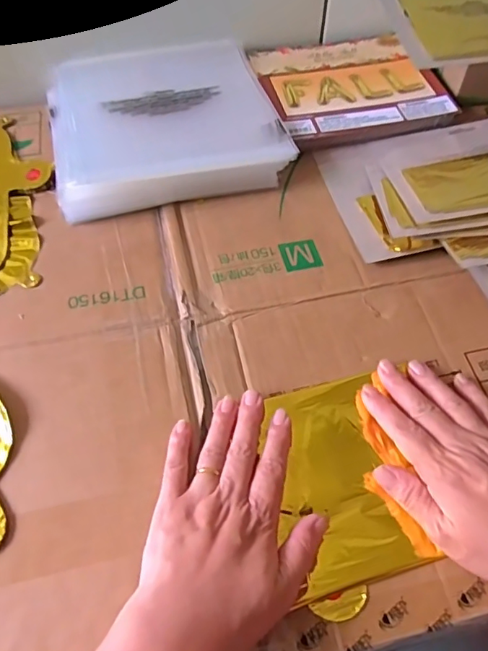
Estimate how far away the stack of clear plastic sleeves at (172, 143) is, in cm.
53.8
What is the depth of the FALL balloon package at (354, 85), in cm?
57.6
